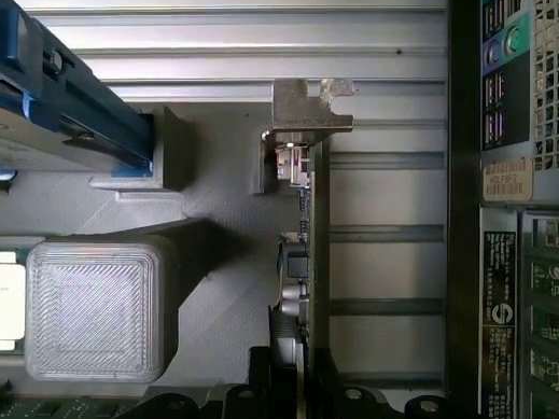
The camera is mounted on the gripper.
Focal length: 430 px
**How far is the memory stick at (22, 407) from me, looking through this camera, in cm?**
20.6

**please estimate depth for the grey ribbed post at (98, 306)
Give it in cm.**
8.1

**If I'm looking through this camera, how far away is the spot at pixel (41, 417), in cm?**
19.8

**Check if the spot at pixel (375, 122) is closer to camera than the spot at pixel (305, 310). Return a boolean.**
false

